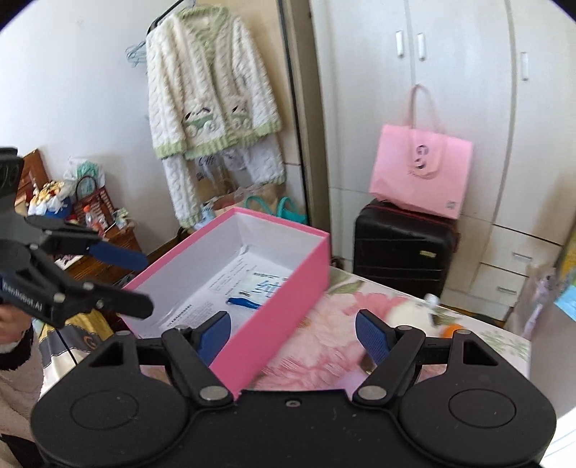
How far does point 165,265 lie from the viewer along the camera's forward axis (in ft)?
1.314

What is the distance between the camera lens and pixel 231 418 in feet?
0.159

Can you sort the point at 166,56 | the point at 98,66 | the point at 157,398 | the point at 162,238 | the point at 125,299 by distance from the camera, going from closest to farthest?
the point at 157,398, the point at 125,299, the point at 166,56, the point at 98,66, the point at 162,238

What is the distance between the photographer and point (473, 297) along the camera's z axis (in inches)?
39.86

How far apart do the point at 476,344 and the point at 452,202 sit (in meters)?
0.791

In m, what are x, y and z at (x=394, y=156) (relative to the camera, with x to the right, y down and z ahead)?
(0.335, -0.324, 0.796)

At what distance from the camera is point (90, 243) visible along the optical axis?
0.631 feet

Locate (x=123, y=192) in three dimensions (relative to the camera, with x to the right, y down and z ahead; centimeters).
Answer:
(-98.0, -36.8, 130.7)

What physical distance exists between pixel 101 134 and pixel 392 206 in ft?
4.844

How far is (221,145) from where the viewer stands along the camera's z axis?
3.208 ft

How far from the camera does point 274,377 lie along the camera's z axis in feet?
1.115

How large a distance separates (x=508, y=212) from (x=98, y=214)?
1.736 meters

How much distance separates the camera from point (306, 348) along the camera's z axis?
37.4 centimetres

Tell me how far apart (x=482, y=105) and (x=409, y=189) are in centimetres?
40.1

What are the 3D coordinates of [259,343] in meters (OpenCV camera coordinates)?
(-0.041, 0.109, 0.319)

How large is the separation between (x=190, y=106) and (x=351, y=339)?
95.3 centimetres

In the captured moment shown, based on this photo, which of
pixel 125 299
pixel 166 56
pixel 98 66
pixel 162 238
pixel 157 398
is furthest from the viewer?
pixel 162 238

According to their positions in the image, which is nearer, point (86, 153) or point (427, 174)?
point (427, 174)

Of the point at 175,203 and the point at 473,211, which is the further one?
the point at 175,203

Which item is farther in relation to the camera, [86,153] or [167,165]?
[86,153]

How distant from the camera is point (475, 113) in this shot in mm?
625

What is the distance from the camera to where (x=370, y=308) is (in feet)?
1.364

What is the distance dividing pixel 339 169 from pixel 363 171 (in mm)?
103
